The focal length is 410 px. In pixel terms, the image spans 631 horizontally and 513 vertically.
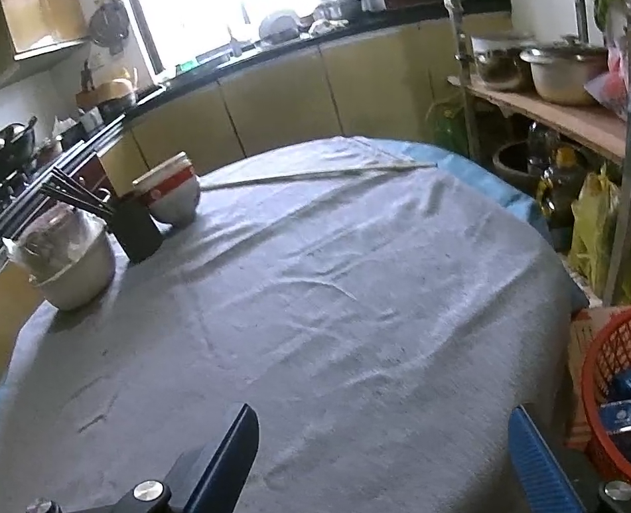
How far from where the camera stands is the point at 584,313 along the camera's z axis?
50.5cm

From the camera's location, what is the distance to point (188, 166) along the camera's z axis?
69.1 centimetres

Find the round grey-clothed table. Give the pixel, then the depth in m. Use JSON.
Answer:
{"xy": [315, 312], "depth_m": 0.418}

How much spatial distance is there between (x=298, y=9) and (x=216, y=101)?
2.358 feet

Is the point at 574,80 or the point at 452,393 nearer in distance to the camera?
the point at 452,393

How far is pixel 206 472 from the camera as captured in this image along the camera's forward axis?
0.265 feet

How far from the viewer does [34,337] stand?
60.5 cm

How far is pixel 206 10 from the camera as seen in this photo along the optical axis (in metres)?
1.876

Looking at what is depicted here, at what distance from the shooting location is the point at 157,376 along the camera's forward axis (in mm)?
417

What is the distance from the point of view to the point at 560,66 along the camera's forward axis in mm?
685

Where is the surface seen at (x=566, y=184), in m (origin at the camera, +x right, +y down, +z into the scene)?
(0.566, -0.181, 0.802)

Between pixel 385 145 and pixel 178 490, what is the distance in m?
0.722

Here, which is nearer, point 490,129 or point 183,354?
point 183,354

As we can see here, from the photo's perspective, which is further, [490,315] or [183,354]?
[183,354]

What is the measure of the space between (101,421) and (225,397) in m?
0.169

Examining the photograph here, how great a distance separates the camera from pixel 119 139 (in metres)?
1.470

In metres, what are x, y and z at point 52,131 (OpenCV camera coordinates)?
(-1.309, -0.641, 1.637)

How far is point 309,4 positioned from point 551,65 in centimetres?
151.1
